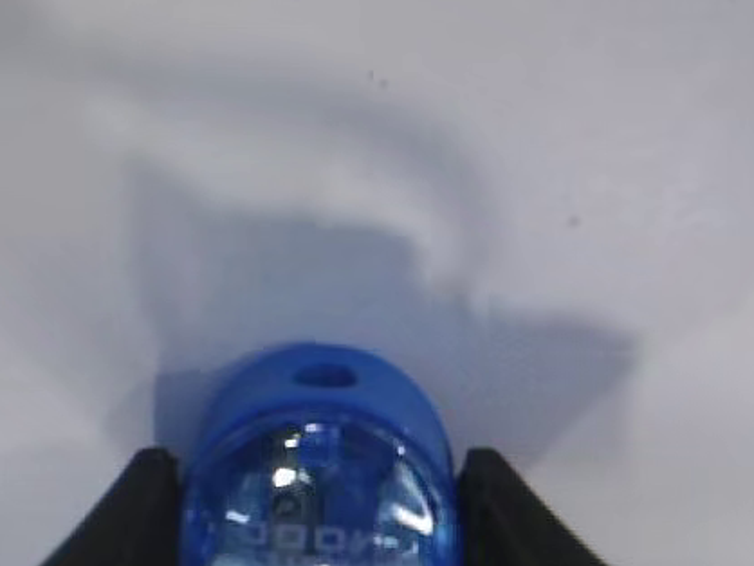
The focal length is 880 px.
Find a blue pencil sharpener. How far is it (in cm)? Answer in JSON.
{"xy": [320, 512], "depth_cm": 10.4}
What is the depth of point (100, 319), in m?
0.117
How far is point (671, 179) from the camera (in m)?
0.111
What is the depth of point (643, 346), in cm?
11.8
